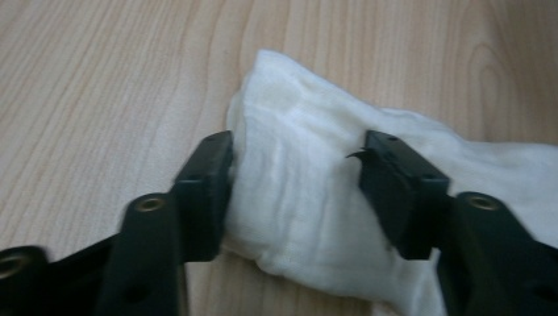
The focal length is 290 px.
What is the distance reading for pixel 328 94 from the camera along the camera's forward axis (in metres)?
0.105

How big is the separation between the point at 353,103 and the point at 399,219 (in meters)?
0.046

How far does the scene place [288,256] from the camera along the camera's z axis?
85 millimetres

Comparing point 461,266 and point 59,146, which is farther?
point 59,146

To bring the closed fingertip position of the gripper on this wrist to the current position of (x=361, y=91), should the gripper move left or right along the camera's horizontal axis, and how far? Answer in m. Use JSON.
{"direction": "right", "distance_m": 0.026}

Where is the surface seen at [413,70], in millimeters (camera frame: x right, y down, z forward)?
(63, -41, 133)

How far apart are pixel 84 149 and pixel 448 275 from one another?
126mm

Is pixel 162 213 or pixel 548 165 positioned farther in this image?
pixel 548 165

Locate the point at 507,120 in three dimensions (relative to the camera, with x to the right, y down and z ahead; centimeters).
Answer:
(10.2, -1.7, 12.6)

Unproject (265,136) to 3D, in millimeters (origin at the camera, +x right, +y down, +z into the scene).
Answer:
(-5, -7, 98)

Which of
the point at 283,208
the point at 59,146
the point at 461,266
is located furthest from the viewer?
the point at 59,146

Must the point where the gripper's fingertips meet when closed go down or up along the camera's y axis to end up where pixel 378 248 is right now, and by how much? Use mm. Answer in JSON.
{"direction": "down", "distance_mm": 25}

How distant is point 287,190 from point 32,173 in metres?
0.095

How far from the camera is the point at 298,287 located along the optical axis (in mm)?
88

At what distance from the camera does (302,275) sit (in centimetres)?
8.4

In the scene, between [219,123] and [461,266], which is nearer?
[461,266]

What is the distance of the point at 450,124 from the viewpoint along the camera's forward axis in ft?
0.405

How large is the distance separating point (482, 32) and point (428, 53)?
1.38 inches

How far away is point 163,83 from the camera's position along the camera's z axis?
4.78 inches

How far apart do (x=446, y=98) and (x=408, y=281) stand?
0.086 meters

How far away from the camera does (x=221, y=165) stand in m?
0.082

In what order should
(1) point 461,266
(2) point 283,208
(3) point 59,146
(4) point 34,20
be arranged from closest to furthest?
1. (1) point 461,266
2. (2) point 283,208
3. (3) point 59,146
4. (4) point 34,20

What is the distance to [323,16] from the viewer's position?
141mm

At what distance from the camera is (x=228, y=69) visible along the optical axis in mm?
126

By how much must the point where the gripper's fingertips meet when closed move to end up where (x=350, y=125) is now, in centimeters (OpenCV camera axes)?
(1.6, -1.4, -0.9)

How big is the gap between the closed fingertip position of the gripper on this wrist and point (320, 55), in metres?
0.054

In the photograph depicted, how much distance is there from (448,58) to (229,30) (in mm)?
105
